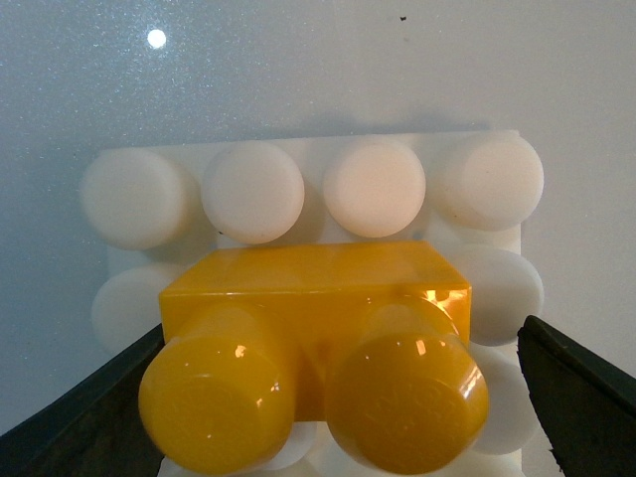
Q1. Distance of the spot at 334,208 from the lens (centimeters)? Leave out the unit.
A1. 9.8

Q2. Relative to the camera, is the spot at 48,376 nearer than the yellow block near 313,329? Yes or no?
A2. No

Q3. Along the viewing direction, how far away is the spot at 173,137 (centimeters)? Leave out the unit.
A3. 12.0

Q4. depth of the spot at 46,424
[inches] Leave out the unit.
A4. 2.4

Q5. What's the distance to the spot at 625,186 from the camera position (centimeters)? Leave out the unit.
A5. 12.1

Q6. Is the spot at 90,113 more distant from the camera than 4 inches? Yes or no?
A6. Yes

